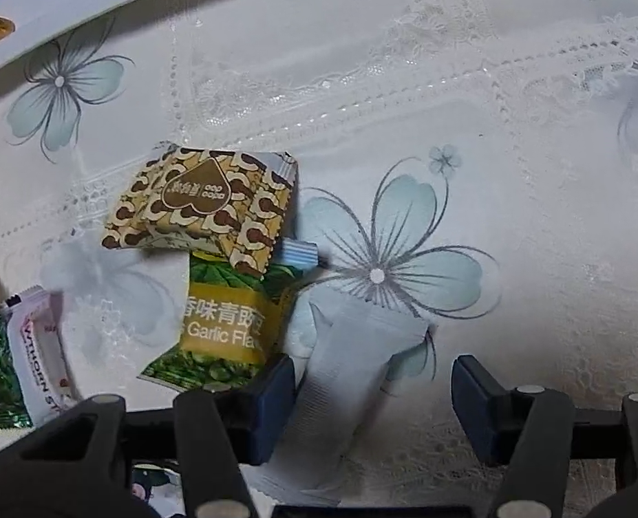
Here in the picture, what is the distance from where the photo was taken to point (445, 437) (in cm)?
17.8

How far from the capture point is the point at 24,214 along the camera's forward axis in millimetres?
227

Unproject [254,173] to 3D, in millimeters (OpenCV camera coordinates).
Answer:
(-24, -31, 184)

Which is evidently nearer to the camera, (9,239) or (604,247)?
(604,247)

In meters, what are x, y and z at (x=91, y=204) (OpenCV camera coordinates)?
(-0.104, -0.024, 0.218)

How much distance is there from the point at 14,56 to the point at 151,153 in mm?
104

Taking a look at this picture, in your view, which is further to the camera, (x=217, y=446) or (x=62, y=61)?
(x=62, y=61)

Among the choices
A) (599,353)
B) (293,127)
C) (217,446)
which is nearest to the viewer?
(217,446)

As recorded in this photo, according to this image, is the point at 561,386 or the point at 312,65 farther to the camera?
the point at 312,65

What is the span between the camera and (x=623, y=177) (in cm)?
17.2

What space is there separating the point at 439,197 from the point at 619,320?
0.084 meters

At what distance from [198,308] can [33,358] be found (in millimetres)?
95

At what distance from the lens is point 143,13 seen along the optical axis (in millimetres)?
225

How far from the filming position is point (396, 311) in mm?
176

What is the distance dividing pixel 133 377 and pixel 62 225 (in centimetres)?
7.8

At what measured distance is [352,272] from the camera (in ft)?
0.628

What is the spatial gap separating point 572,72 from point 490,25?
0.039 metres

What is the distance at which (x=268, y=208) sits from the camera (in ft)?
0.602

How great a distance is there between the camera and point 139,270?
210 millimetres

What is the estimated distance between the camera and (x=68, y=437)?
0.080 meters

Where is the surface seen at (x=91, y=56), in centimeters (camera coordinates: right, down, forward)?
(-11.8, -10.0, 22.8)

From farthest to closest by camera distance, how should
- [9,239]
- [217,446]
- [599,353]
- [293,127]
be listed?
[9,239], [293,127], [599,353], [217,446]

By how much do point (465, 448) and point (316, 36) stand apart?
0.579ft
